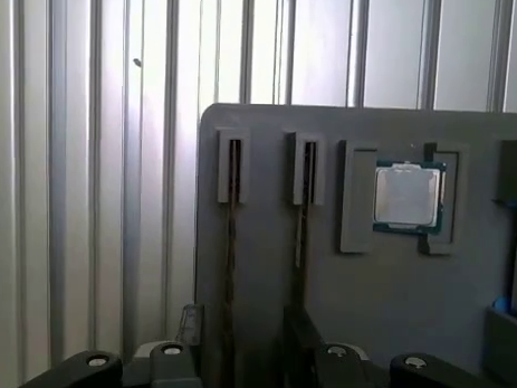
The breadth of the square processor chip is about 34 mm.
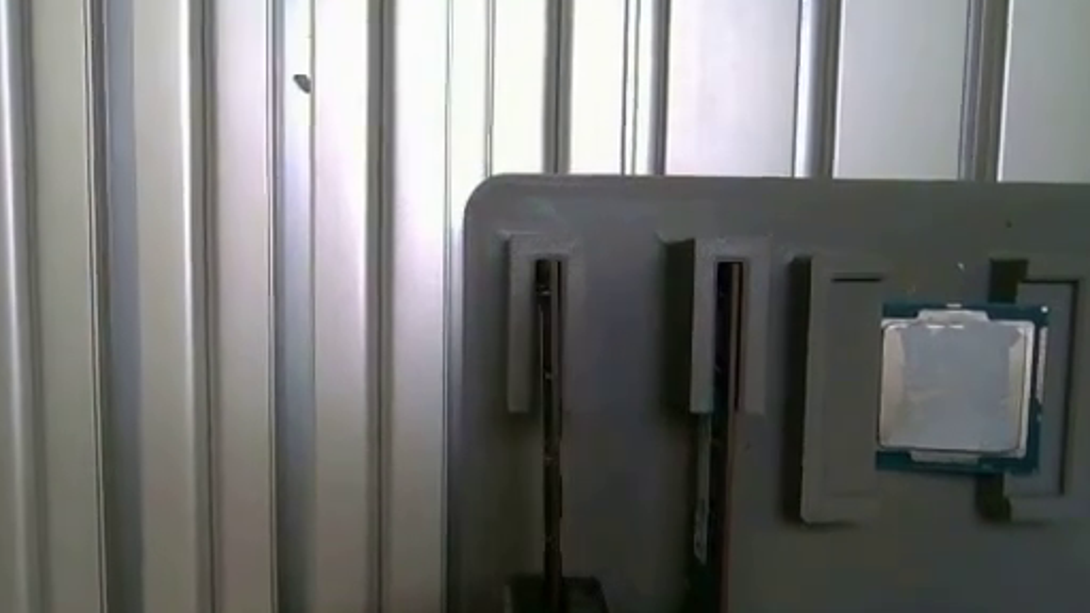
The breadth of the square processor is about 33 mm.
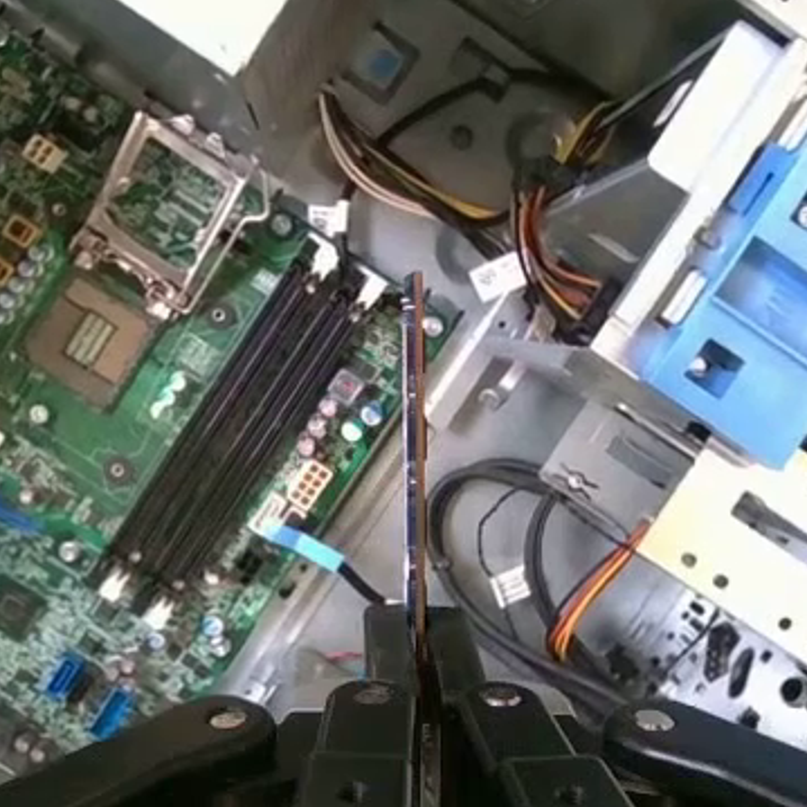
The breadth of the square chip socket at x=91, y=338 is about 40 mm.
